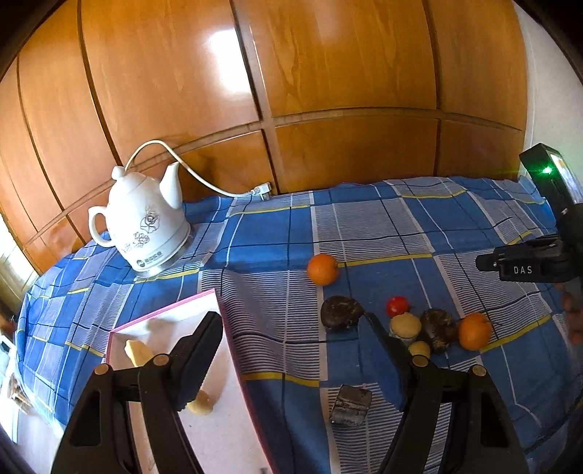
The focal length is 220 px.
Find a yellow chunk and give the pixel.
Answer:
(136, 352)

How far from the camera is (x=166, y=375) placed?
6.5 centimetres

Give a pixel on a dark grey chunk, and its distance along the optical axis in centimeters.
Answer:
[349, 404], 14.1 centimeters

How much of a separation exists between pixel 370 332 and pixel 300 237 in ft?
0.847

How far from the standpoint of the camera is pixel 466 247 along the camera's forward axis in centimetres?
26.8

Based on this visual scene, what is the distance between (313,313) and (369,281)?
0.270ft

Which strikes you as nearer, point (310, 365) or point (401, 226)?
point (310, 365)

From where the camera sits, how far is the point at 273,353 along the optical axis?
0.674ft

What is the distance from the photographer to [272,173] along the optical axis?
457 millimetres

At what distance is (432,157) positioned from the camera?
0.411 meters

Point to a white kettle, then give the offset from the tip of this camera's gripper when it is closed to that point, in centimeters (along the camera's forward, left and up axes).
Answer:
[145, 226], offset (17.5, 23.1, 8.0)

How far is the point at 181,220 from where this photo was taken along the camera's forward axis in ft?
1.225

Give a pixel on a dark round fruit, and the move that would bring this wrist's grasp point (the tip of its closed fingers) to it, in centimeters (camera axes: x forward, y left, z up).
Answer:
(342, 311), offset (8.8, -5.4, -2.4)

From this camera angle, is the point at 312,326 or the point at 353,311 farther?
the point at 312,326

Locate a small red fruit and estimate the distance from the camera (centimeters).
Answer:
[397,305], 21.5 centimeters

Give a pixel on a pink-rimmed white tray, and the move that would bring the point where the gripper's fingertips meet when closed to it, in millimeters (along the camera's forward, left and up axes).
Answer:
[165,313], offset (122, 161, -42)

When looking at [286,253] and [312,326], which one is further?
[286,253]

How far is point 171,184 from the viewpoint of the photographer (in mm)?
328

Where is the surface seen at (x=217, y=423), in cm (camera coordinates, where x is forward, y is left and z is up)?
(16.3, 7.0, -16.4)

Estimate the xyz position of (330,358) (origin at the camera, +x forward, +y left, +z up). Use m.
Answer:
(0.206, -0.041, -0.105)

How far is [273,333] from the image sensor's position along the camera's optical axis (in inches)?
9.15

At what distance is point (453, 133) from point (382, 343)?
0.546 m

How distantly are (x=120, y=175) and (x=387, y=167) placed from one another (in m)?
0.536
